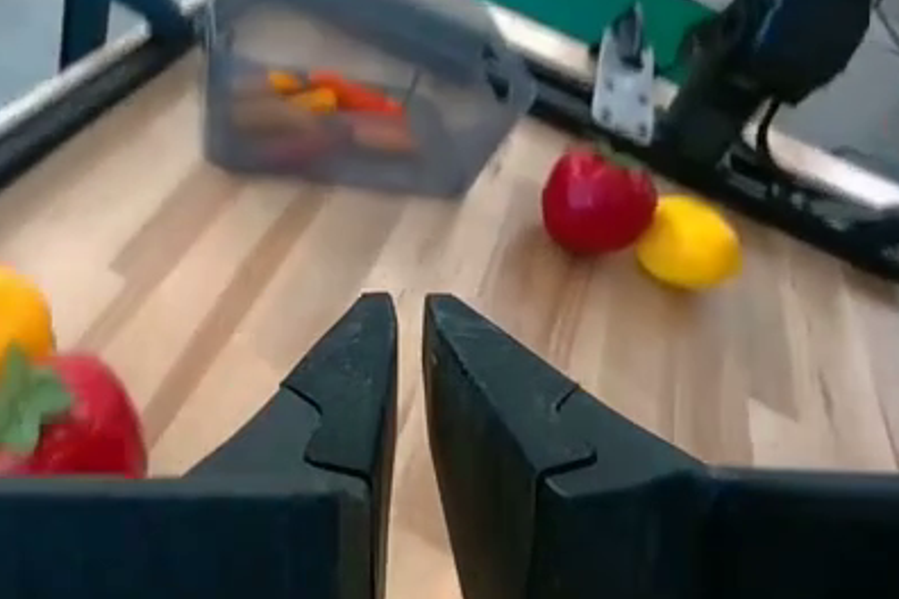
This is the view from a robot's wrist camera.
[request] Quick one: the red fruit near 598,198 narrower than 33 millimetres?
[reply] no
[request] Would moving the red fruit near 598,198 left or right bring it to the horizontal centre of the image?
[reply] left
